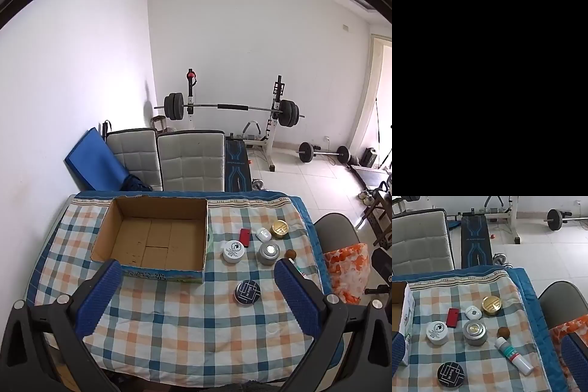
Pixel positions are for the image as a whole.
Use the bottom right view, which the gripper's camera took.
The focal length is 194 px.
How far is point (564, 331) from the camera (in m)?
0.549
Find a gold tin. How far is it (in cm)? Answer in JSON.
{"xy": [491, 305], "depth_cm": 63.4}
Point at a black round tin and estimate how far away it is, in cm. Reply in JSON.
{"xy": [451, 374], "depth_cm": 47.2}
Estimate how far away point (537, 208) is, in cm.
247.6
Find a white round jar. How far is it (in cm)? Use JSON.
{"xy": [437, 332], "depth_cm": 55.6}
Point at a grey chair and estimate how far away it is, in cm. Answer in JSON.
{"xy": [565, 304], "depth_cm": 57.7}
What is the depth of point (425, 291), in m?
0.695
